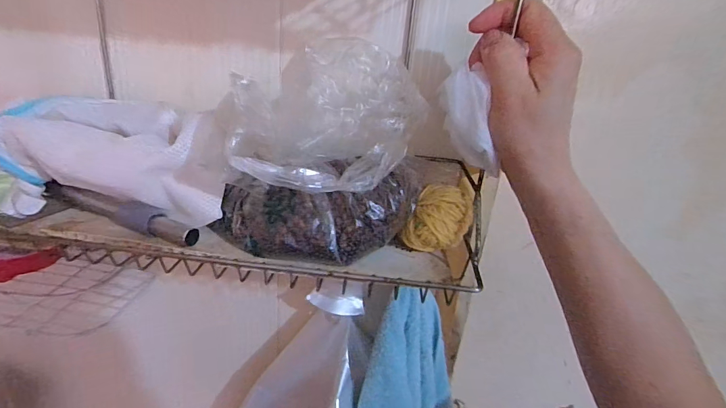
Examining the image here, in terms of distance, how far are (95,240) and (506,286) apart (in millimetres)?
567

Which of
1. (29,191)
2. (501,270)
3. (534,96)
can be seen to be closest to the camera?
(534,96)

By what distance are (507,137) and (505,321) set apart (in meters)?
0.485

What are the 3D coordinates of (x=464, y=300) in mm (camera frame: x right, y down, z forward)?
(141, 134, 531)

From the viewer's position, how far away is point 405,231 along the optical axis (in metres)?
0.307

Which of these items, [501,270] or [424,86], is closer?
[424,86]

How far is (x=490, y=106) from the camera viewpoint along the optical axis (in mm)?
267

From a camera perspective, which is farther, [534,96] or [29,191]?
[29,191]

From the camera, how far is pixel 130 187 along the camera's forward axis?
0.292 m

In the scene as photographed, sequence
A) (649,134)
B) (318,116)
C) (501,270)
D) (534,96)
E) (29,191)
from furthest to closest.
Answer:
(501,270), (649,134), (29,191), (318,116), (534,96)

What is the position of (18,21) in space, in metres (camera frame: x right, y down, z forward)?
(-0.353, -0.186, 0.383)

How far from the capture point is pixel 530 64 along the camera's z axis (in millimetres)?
254

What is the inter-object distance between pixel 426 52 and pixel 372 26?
54mm

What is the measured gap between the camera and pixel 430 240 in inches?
11.75

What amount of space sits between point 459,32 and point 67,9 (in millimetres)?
407

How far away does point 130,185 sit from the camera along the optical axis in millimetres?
291

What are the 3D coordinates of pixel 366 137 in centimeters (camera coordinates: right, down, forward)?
(0.3, -5.0, 28.5)

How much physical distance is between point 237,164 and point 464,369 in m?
0.683

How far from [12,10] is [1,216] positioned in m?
0.226

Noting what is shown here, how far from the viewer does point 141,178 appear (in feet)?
0.948

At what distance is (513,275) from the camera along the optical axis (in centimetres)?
61.0

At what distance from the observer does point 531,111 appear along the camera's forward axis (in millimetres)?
252

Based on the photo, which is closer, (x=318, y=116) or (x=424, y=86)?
(x=318, y=116)
